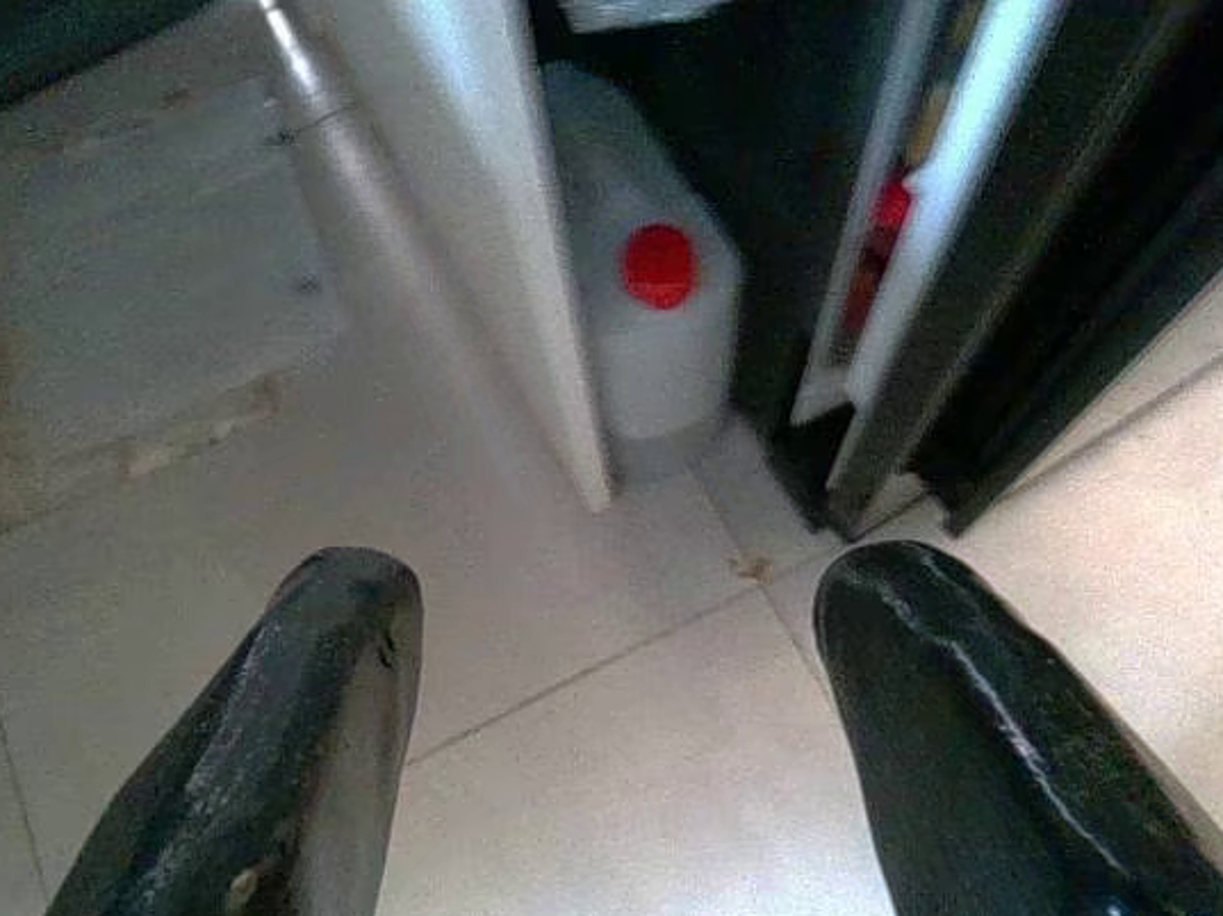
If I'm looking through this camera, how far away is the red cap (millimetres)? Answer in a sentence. The red cap lies at roughly 483 millimetres from the camera.
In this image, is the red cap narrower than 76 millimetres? yes
